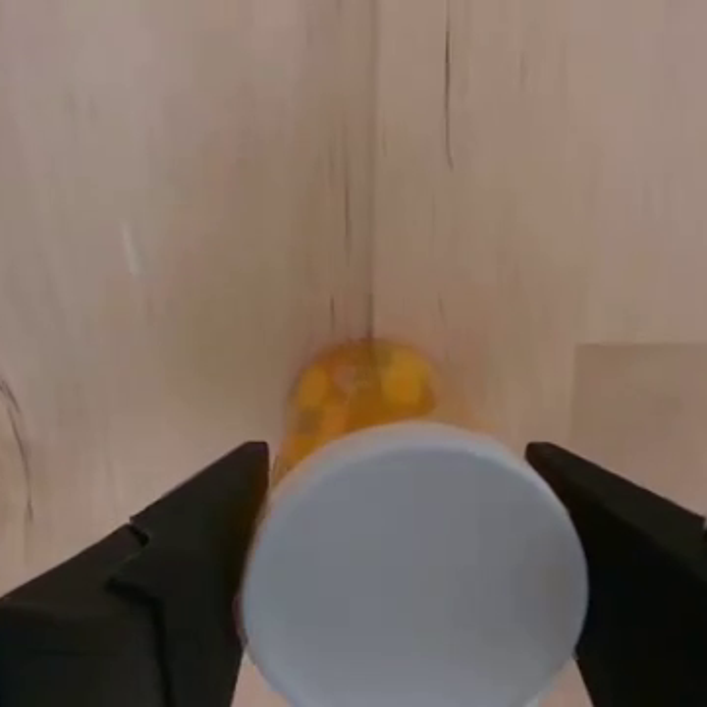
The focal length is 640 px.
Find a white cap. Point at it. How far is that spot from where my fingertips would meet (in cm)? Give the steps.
Where the fingertips would meet: at (408, 468), depth: about 10.9 cm
White cap: at (413, 596), depth: about 8.3 cm
Ahead = object depth - fingertip depth = 8.3 - 10.9 = -2.6 cm
Right of the fingertips: about -0.2 cm
Down from the fingertips: about 1.2 cm
Total distance = sqrt(ahead^2 + right^2 + down^2) = sqrt((-2.6)^2 + (-0.2)^2 + 1.2^2) = 2.9 cm
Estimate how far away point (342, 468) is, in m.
0.080
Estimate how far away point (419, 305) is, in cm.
13.9
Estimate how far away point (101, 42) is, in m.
0.121
